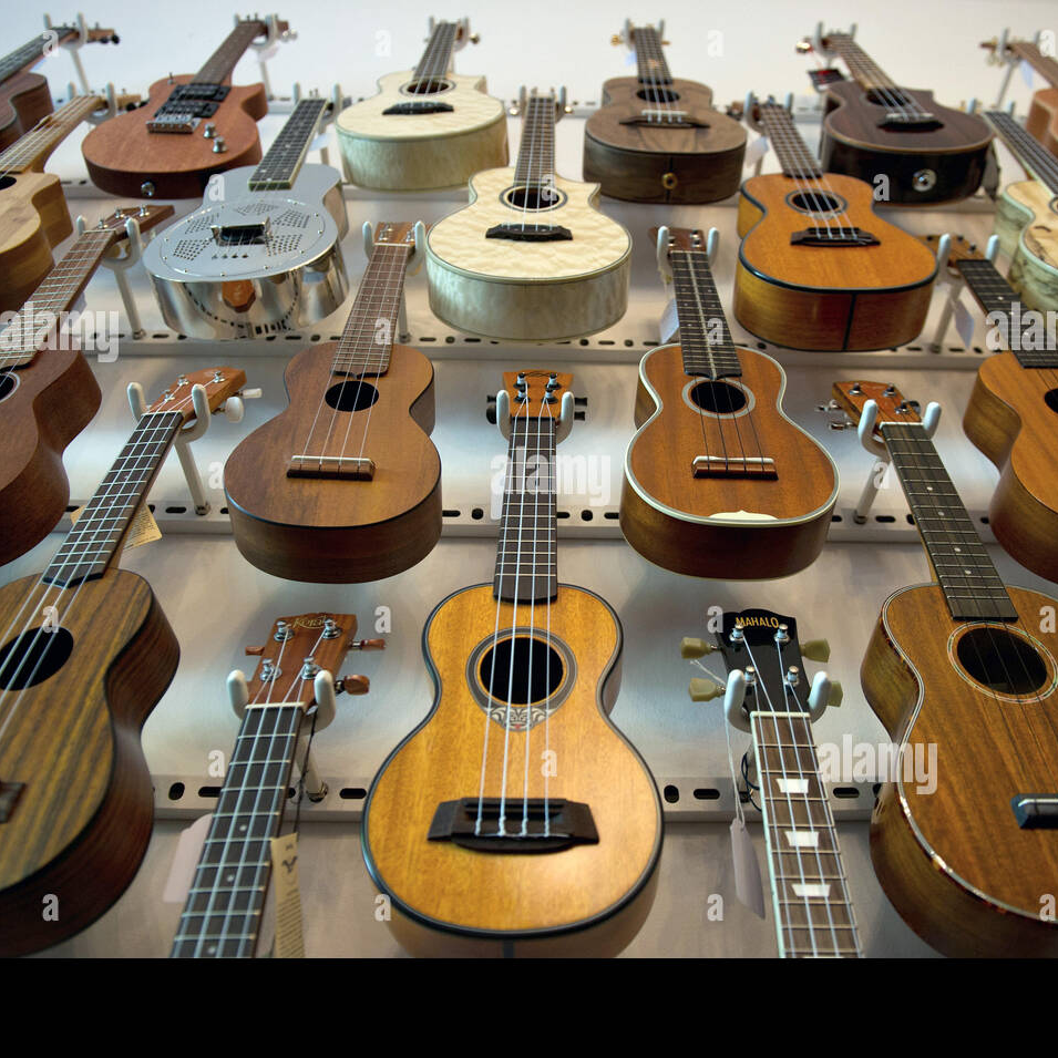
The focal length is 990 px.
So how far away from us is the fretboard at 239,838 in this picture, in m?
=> ~0.622 m
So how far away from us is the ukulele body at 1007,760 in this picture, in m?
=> ~0.659 m
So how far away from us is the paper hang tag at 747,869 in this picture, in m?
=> ~0.659 m
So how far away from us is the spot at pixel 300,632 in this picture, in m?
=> ~0.754 m
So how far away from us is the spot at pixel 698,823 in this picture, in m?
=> ~0.763 m
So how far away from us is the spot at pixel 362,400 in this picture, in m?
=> ~0.912 m
